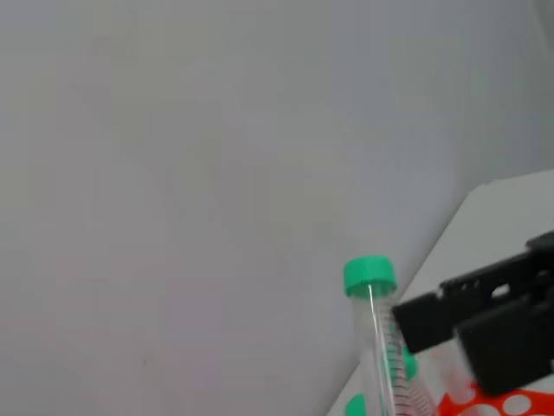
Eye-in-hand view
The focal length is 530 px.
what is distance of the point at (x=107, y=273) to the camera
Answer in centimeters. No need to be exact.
I'd say 37 cm.
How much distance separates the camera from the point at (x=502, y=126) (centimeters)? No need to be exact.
Approximately 76 cm.
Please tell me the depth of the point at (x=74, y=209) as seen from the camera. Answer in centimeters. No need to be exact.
Estimated at 36 cm.
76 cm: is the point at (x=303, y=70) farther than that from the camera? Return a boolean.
false
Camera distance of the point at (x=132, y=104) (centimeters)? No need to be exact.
Close to 39 cm.
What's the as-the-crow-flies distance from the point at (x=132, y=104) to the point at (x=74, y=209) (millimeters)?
About 89 mm apart.
